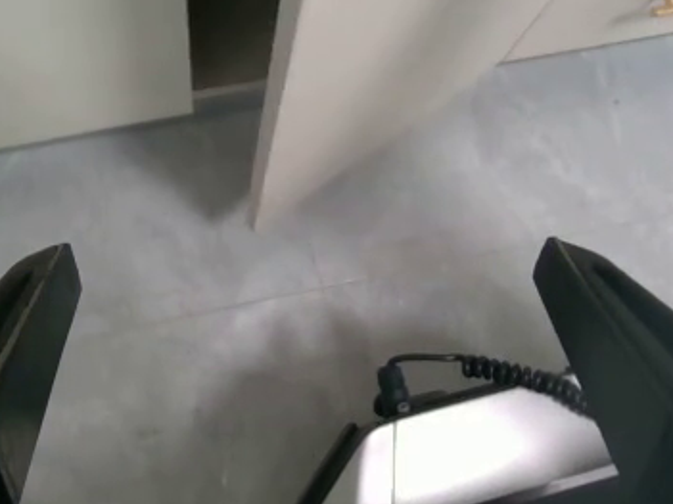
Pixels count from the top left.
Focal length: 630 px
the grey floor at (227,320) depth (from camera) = 78.8 cm
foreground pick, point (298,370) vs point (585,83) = point (298,370)
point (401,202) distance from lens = 88.0 cm
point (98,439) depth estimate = 71.6 cm
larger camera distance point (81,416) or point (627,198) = point (627,198)
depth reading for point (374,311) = 82.9 cm
